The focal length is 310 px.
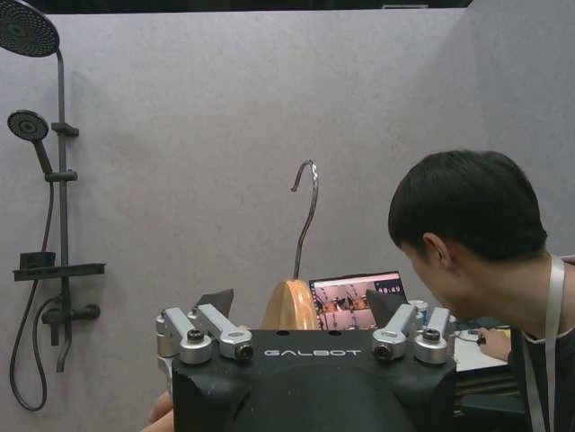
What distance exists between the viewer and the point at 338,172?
129.6 cm

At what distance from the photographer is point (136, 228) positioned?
1187 mm

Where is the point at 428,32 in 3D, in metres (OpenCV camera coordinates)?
(0.667, -0.858, 1.434)

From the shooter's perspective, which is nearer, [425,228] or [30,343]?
[425,228]

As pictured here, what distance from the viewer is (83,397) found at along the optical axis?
109.2cm

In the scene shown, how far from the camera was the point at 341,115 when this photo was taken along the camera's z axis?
1.331 meters

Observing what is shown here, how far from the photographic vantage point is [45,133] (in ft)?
3.468

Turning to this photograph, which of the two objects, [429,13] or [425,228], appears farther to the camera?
[429,13]

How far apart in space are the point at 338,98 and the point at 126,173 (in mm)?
928

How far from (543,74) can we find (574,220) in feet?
1.772

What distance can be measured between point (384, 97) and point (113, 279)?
134.5 cm

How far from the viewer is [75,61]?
4.041 ft

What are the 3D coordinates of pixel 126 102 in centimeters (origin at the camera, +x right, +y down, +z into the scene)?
(-64.6, -45.9, 123.9)

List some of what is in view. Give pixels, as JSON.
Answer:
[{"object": "metal hook", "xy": [310, 216]}]

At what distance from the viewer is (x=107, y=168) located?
1203 mm

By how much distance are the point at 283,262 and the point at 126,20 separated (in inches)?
46.37

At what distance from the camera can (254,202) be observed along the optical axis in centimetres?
124.3
